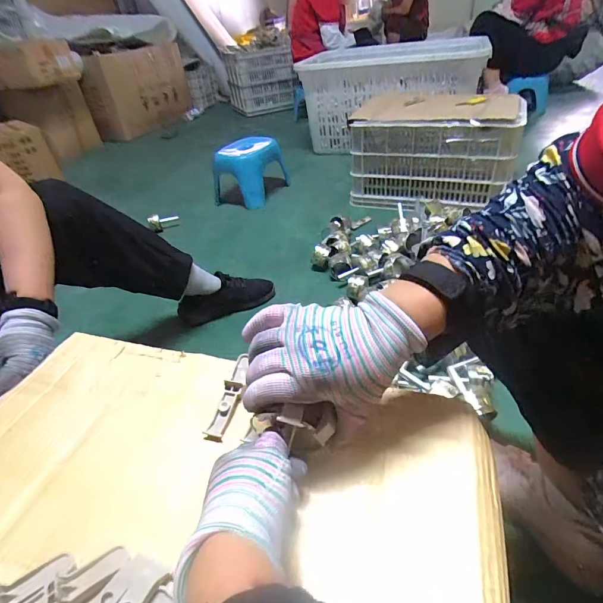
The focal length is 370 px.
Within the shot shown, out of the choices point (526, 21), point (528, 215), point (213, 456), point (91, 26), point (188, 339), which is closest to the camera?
point (528, 215)

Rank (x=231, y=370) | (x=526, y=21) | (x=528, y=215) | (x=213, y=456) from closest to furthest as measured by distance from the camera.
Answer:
(x=528, y=215) → (x=213, y=456) → (x=231, y=370) → (x=526, y=21)

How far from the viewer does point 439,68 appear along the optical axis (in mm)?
1674

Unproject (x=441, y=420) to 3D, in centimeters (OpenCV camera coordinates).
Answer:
(12.8, 10.9, 34.2)

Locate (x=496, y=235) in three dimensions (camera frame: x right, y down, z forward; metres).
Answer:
(0.152, -0.051, 0.292)

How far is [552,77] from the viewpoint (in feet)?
6.884

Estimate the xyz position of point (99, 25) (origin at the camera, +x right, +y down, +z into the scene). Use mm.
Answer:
(-1111, -1520, 2056)

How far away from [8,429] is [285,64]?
2713 mm

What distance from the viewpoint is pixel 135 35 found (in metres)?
2.193

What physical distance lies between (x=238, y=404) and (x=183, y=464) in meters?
0.072

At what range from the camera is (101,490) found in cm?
32.8

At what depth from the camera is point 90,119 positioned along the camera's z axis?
2116 mm

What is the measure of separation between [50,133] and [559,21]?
107.44 inches

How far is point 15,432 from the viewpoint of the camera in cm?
38.6

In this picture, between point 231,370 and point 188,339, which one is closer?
point 231,370

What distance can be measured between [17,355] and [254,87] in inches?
97.66

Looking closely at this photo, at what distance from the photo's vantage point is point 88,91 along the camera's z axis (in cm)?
202.3

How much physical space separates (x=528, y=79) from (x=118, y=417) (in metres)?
2.547

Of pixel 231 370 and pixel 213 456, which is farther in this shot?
pixel 231 370

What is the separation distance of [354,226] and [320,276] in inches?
11.13

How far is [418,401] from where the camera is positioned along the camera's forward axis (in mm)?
362

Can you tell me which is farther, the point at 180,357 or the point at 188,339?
the point at 188,339

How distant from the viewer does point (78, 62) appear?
74.56 inches
